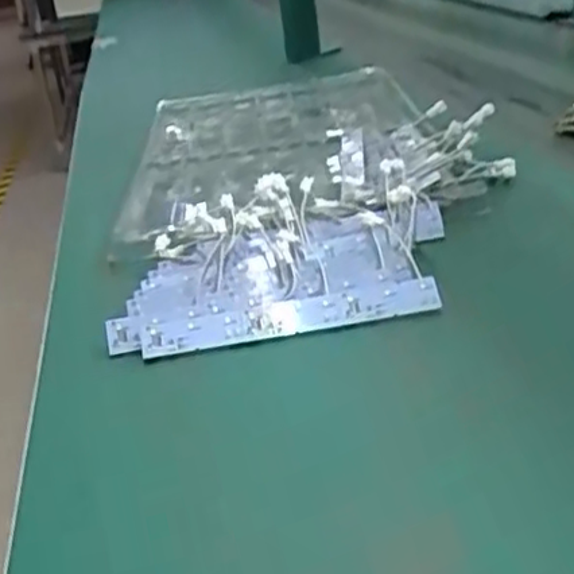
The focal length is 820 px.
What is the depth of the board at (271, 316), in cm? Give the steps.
Edge pixels: (140, 344), (438, 291)
Real size ≈ 20.2 cm
Size in pixels = √((438 − 140)² + (344 − 291)²) = 303 px
Depth = focal length × real size / size in pixels = 820 × 20.2 / 303 = 54.7 cm
